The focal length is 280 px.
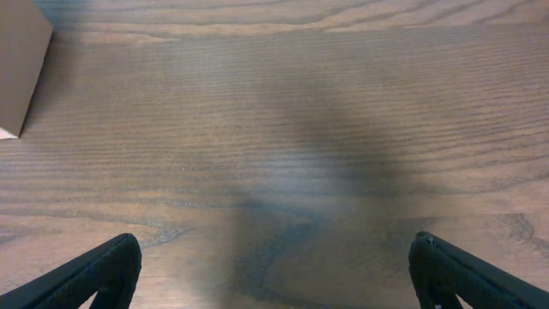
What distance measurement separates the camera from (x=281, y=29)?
0.874ft

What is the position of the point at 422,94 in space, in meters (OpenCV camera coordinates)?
(0.123, -0.048, 0.226)

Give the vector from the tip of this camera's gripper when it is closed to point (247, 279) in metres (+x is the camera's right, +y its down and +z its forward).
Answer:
(-0.014, 0.041, 0.071)

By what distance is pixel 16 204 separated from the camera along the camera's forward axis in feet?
0.630

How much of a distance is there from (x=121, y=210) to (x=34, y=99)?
141mm

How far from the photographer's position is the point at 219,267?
17.0 cm

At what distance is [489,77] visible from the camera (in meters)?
0.231

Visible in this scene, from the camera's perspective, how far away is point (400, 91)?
228 millimetres

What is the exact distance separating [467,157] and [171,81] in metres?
0.241

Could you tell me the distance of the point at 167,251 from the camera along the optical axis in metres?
0.175

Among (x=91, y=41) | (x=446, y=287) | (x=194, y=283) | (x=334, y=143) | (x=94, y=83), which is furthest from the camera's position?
(x=91, y=41)

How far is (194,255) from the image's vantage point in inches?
6.83

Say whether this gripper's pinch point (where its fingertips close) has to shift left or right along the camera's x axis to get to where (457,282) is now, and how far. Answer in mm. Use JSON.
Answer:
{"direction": "right", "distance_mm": 48}

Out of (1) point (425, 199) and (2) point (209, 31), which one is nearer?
(1) point (425, 199)

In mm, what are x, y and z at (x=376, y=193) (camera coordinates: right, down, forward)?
(71, 27, 188)

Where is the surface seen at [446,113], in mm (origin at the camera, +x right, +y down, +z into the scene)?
(137, -31, 216)

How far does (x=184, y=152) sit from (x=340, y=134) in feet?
0.387

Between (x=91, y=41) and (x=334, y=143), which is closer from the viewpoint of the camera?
(x=334, y=143)

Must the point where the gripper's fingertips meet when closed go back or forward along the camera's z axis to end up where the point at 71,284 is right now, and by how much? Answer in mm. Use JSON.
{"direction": "back", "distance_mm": 30}

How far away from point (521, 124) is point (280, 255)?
206mm

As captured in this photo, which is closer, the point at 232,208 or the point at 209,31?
the point at 232,208

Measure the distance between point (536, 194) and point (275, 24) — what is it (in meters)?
0.246

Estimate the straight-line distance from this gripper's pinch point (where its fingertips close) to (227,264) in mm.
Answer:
87

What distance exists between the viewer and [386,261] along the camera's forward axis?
16.8 centimetres

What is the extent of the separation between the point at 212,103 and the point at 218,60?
4.8 centimetres

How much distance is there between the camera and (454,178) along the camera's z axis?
19.1cm

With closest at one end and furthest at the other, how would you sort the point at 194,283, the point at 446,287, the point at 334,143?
the point at 446,287
the point at 194,283
the point at 334,143
